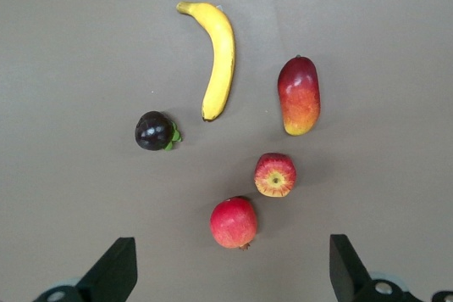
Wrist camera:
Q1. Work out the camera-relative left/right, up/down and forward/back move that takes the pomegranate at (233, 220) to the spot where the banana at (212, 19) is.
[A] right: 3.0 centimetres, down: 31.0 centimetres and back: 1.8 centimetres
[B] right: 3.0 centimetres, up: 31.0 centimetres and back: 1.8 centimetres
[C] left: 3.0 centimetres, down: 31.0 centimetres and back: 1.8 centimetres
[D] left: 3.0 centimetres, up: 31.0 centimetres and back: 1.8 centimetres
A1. D

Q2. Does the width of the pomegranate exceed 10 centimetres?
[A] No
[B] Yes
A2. A

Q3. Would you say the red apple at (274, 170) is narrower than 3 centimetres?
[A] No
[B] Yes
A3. A

